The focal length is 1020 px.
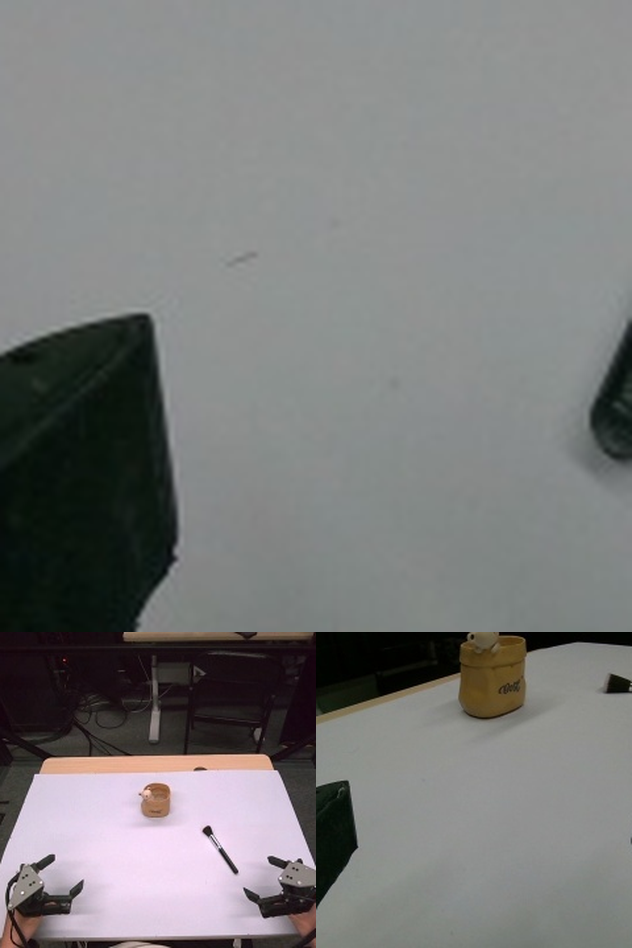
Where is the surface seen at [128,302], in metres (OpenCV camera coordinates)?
(-0.032, -0.003, 0.196)

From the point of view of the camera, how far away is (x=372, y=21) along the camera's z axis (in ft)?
0.84

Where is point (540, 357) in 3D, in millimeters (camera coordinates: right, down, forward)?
(40, 8, 179)

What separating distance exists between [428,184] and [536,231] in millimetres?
26

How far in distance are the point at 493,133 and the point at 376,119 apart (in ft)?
0.09

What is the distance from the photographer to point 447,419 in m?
0.17

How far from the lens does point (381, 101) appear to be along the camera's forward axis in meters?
0.23

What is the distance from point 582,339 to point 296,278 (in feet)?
0.18

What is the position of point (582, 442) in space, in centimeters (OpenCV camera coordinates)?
(4.4, 2.1, 16.6)

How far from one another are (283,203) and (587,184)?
63 mm

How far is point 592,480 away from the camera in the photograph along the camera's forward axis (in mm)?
161

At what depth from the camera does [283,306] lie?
7.57 inches

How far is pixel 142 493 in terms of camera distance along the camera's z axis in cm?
9.0

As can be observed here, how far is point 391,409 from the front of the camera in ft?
0.57

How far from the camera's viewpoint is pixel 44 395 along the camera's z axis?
0.265 ft

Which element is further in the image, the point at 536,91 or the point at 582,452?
the point at 536,91

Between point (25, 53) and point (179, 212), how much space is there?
6.8 cm

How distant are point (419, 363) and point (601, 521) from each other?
0.144ft

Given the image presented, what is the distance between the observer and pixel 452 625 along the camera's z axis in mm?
147
